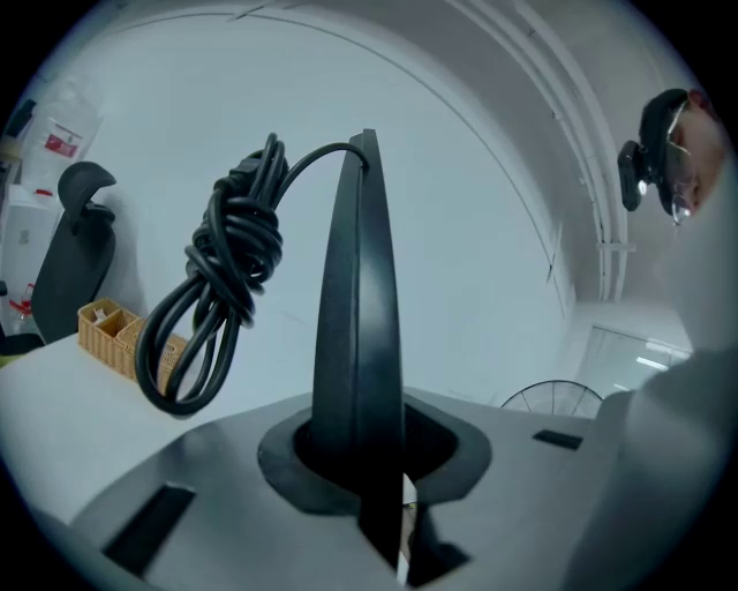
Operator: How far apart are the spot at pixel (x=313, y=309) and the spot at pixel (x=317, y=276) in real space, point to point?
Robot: 90 millimetres
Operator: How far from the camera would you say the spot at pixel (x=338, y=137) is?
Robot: 384 millimetres
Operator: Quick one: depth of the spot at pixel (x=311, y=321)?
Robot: 451 millimetres
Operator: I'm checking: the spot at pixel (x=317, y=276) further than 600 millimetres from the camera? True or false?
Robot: False
